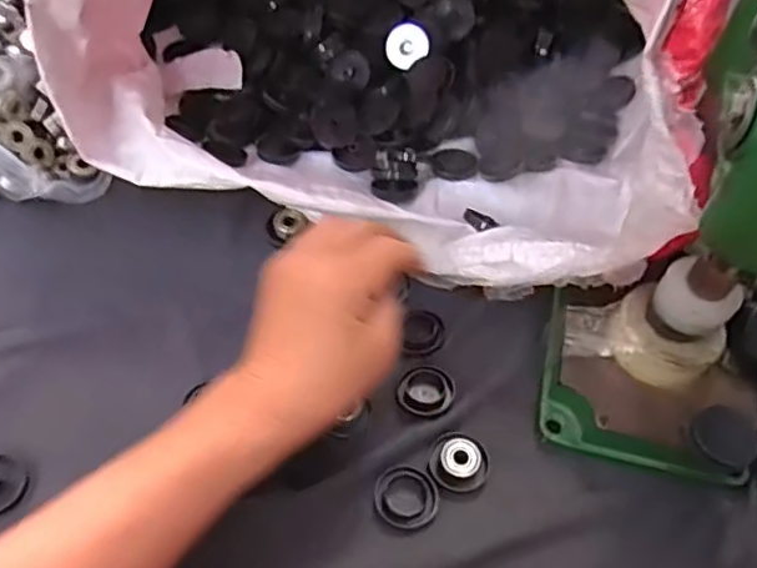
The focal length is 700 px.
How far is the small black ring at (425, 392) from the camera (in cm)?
40.9
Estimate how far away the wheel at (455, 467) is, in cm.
38.9
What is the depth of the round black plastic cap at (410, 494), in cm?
38.2
